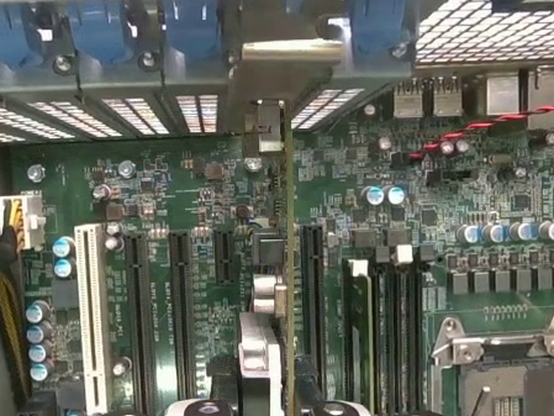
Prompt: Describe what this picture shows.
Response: A close view looks down into an open computer case, with a green motherboard full of slots and components and a metal case edge with blue parts along the top.

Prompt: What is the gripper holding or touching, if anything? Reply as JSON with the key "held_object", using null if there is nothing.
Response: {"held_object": "thin green circuit card seen edge-on"}

Prompt: So how far is the point at x=259, y=366 from the open CPU socket at x=500, y=372, in inches? Just the number.
Response: 6.5

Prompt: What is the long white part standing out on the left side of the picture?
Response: It is a white expansion slot on the circuit board.

